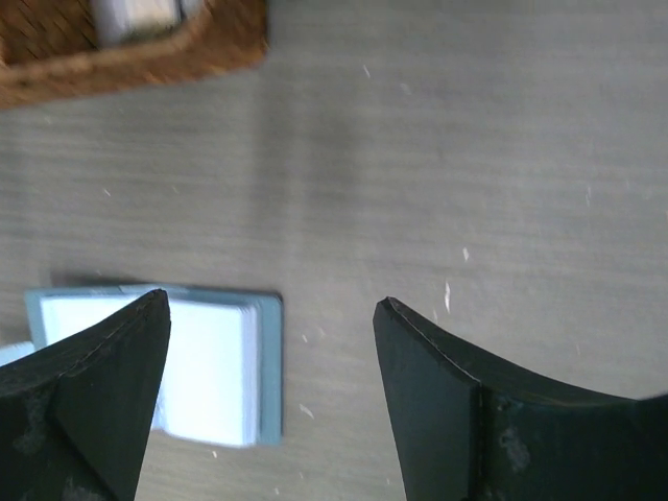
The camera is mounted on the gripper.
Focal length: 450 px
(1) Where does the brown wicker basket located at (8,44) sit laterally compared with the fingertips (cm)? Roughly is fine.
Solution: left 12
(2) Distance the end effector must still advance to draw level with the brown wicker basket (cm)? Roughly is fine. Digits only.
Solution: 12
